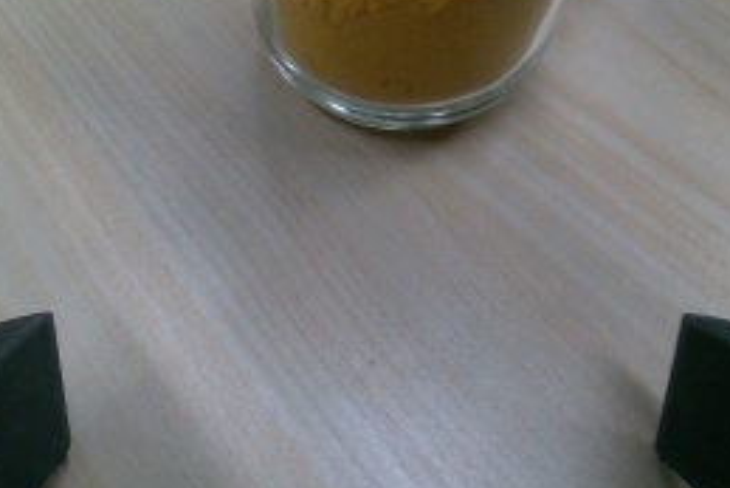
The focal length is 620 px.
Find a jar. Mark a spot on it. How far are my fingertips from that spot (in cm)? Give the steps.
Where the fingertips would meet: pixel (354, 331), depth ≈ 11.2 cm
Jar: pixel (404, 38), depth ≈ 14.4 cm
Ahead = object depth - fingertip depth = 14.4 - 11.2 = 3.2 cm
Right of the fingertips ≈ 1.4 cm
Down from the fingertips ≈ -6.7 cm
Straight-line distance = √(ahead² + right² + down²) = √(3.2² + 1.4² + (-6.7)²) = 7.6 cm
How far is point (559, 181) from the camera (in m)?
0.165
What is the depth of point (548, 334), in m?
0.147
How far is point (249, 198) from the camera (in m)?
0.163
